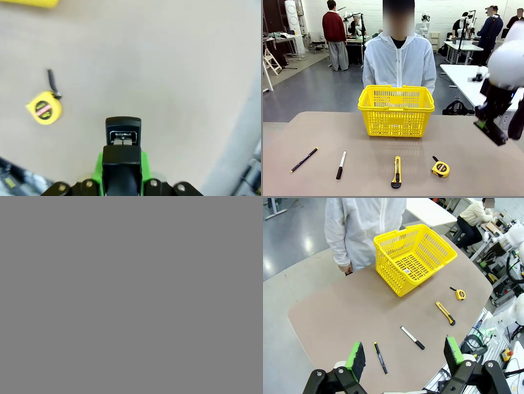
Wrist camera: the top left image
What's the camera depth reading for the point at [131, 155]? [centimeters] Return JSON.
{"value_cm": 11.9}

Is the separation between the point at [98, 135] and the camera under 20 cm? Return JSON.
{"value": false}

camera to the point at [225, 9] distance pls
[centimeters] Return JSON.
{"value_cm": 32.0}

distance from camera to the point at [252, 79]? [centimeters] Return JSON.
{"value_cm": 35.9}

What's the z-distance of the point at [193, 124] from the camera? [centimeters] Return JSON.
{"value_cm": 36.7}

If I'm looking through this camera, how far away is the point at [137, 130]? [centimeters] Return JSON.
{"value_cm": 15.1}

